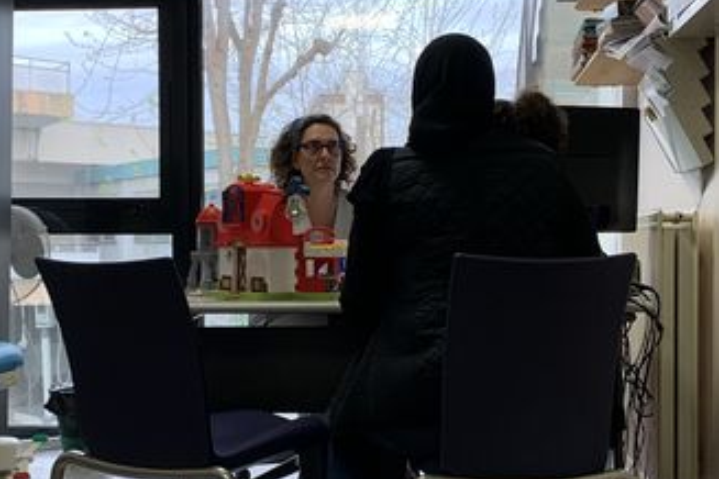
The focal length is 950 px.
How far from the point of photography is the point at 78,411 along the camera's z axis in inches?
72.0

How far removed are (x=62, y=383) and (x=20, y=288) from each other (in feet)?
1.53

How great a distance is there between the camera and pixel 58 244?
4302mm

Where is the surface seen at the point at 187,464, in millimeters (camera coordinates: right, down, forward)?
(-315, 414, 1731)

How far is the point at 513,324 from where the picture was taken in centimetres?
160

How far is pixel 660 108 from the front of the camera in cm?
267

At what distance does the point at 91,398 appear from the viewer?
5.92ft

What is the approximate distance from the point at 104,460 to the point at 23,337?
2.74 m

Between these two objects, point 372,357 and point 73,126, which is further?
point 73,126

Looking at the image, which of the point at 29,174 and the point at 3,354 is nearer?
the point at 3,354

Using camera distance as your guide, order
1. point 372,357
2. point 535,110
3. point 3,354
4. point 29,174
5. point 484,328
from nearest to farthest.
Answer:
point 484,328
point 372,357
point 535,110
point 3,354
point 29,174

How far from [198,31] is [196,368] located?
2.87 m

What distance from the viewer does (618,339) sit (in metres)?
1.69

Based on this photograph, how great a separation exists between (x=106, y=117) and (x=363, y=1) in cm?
127

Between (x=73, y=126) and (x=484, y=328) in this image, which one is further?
(x=73, y=126)

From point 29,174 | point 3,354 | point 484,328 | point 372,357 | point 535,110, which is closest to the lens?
point 484,328

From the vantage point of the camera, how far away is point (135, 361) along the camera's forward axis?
1733 mm

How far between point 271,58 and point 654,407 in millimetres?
2425

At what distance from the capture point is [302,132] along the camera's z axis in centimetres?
311

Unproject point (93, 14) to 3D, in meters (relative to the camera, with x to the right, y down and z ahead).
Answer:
(-1.21, -1.02, 4.34)

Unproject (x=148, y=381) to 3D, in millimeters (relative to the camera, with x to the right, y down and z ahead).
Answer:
(-386, 260, 1728)

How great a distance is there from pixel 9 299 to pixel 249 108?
132 cm

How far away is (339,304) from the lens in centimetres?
210
